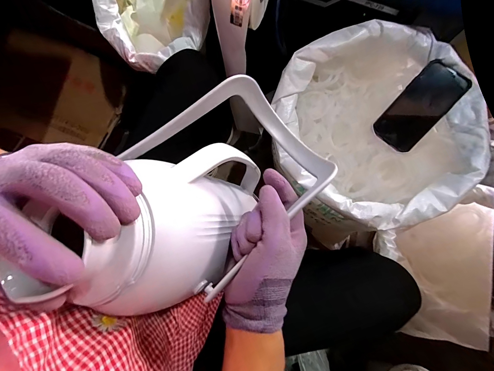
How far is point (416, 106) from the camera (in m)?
0.456
